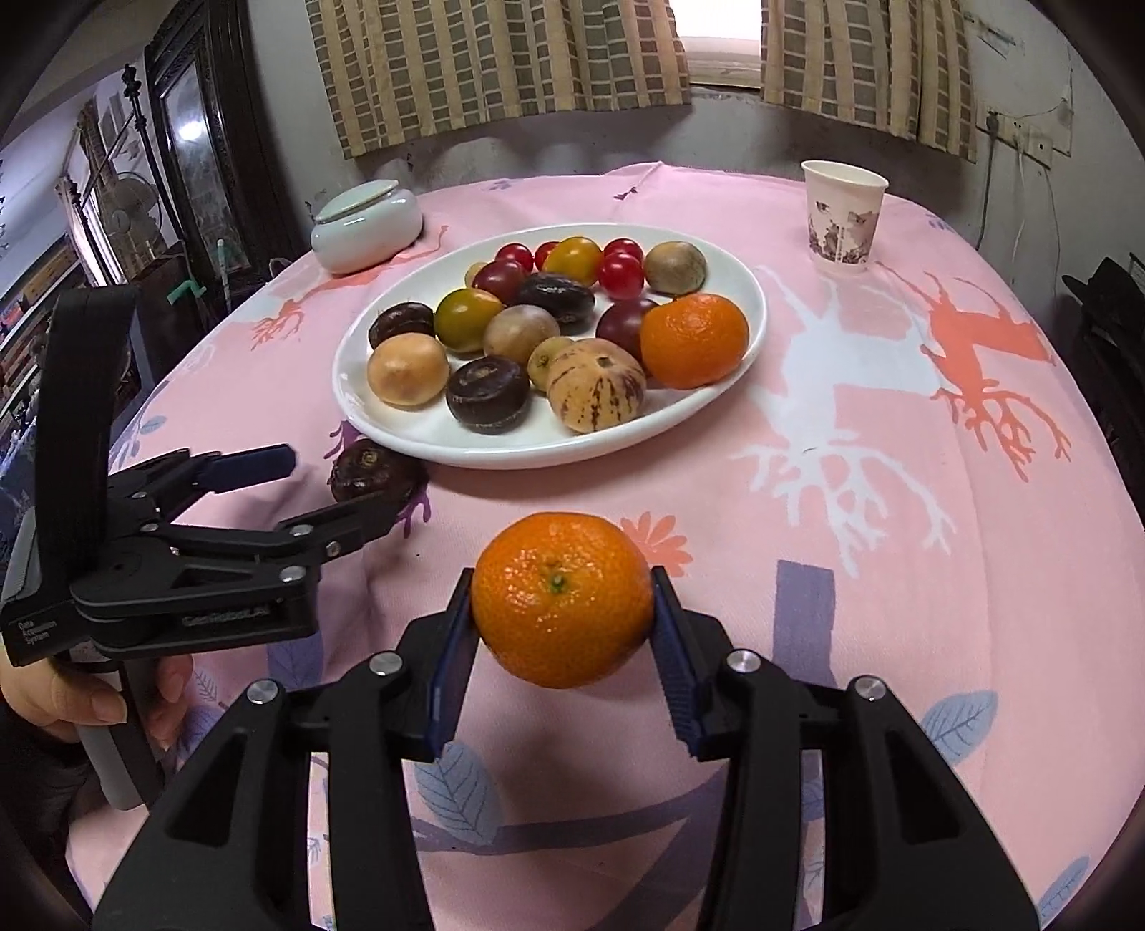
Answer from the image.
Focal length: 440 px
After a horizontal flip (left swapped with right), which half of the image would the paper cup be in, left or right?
Left.
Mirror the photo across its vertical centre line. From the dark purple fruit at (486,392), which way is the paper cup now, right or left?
Left.
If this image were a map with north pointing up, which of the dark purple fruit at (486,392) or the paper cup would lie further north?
The paper cup.
